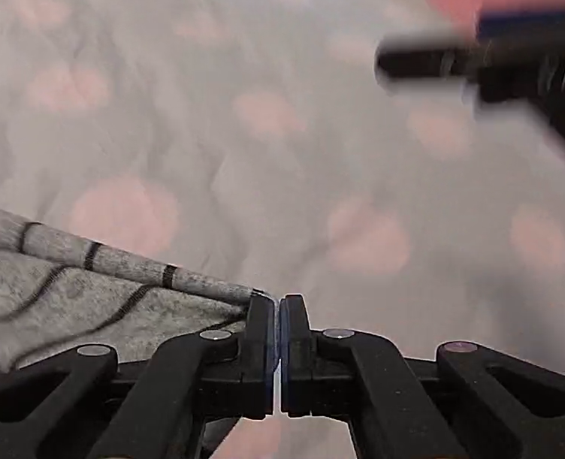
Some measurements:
Looking through the camera, pixel x=306, y=157 is about 45 centimetres away.
Pixel x=161, y=146 has a depth from the camera of 41 centimetres.
Along the camera's viewing axis, pixel x=462, y=202 is 47 centimetres out.
